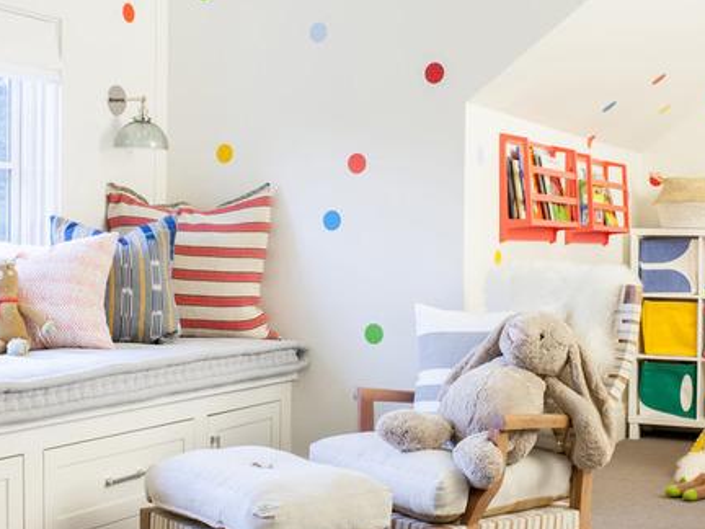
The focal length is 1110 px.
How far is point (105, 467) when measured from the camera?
3056 millimetres

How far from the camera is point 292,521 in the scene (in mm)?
2479

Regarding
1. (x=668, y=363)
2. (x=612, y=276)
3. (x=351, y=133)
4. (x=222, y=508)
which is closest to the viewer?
(x=222, y=508)

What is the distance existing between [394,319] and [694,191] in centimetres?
197

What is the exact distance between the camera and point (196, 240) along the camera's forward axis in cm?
382

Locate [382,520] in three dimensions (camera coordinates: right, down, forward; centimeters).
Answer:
(7, 61, 263)

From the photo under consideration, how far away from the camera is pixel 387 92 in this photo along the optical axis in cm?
374

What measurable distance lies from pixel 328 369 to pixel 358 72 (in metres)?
1.03

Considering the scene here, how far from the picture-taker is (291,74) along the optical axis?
3941 mm

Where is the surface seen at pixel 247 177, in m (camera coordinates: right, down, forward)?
(-0.38, -0.32, 4.04)

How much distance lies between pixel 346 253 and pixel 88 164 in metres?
0.95

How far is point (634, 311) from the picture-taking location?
316 cm

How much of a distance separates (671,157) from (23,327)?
347cm

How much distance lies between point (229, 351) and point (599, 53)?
170cm

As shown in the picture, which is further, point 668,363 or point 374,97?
point 668,363

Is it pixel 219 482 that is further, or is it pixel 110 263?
pixel 110 263

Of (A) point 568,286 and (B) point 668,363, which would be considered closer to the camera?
(A) point 568,286

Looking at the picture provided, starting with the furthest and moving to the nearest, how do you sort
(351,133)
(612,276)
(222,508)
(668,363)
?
(668,363) > (351,133) > (612,276) > (222,508)

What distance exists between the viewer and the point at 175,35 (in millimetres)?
4169

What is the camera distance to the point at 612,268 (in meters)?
3.29

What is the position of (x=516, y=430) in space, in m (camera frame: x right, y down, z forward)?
(0.41, 0.41, 2.74)

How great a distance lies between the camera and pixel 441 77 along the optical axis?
12.0ft

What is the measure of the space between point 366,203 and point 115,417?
3.87ft
